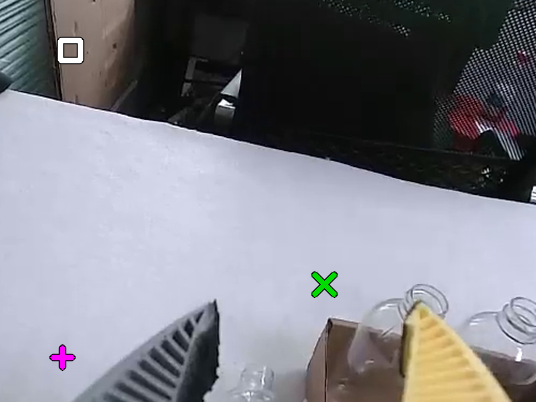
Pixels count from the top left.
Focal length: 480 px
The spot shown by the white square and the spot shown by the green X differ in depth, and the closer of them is the spot shown by the green X.
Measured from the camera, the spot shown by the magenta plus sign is 26 centimetres away.
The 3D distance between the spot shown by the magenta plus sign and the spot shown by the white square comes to 93 centimetres.
